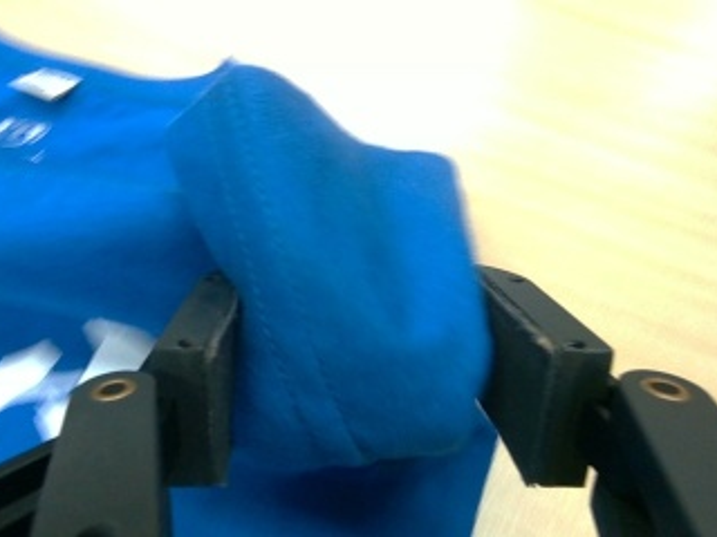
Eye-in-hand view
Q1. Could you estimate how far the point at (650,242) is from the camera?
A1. The point at (650,242) has a depth from the camera of 17.7 cm.

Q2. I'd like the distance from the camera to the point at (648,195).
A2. The z-distance from the camera to the point at (648,195) is 19.0 cm.

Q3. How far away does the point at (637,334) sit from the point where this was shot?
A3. The depth of the point at (637,334) is 15.5 cm.

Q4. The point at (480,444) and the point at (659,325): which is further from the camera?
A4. Of the point at (480,444) and the point at (659,325), the one farther from the camera is the point at (659,325).

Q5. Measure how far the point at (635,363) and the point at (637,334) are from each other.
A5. The segment joining the point at (635,363) and the point at (637,334) has a length of 1.0 cm.

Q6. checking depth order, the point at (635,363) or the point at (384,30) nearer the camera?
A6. Out of the point at (635,363) and the point at (384,30), closest to the camera is the point at (635,363).

